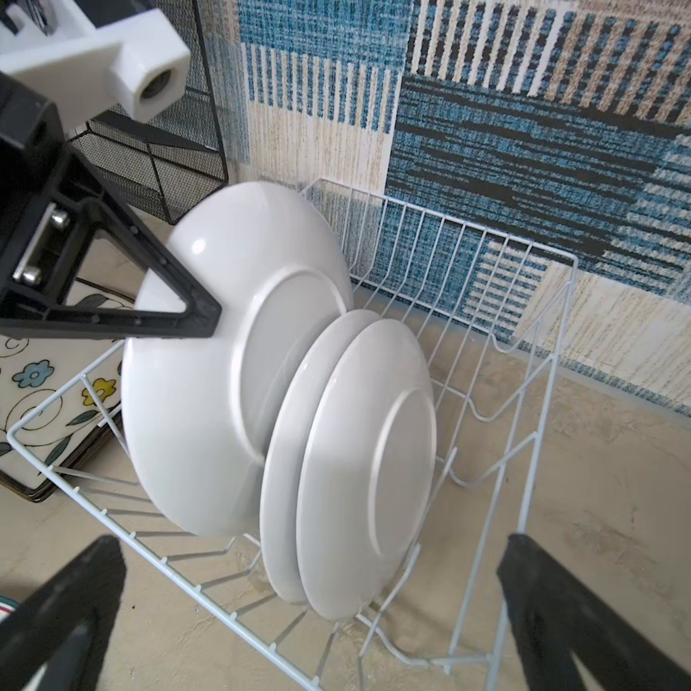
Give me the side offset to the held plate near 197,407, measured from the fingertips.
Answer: 5.8 cm to the left.
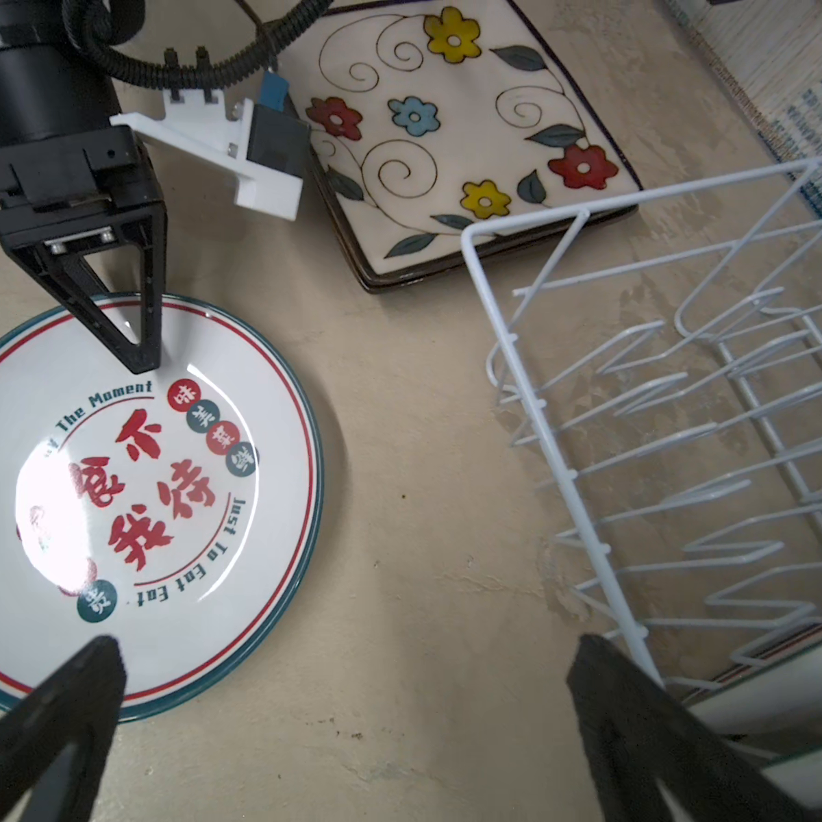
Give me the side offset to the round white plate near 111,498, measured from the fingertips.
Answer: 13.0 cm to the left.
